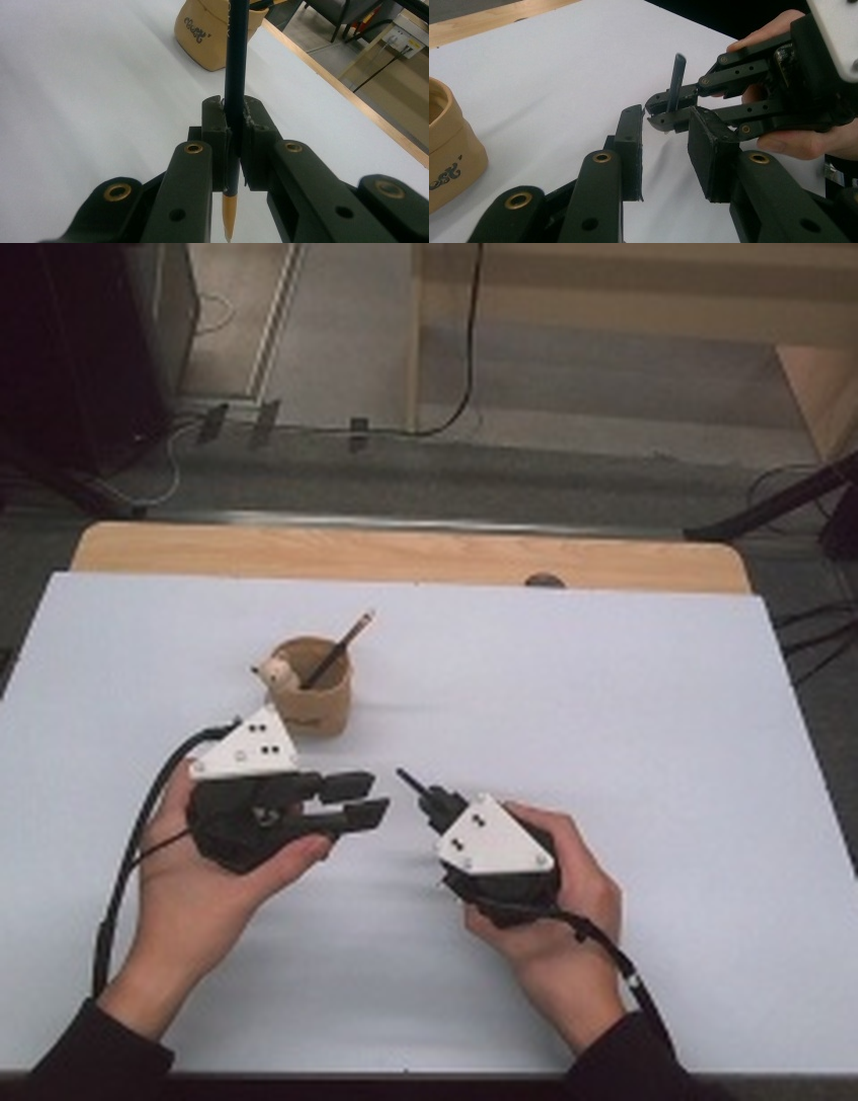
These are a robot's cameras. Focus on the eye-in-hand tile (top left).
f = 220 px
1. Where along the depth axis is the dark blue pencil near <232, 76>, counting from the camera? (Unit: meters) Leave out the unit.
0.093
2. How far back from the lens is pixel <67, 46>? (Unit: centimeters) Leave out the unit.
19.0
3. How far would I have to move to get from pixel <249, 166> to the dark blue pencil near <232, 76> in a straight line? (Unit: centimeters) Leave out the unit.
3.8
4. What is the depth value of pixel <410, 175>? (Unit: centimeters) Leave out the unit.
28.1
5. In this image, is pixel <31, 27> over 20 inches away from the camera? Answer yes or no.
no
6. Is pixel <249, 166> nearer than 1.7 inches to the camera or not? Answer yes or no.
no
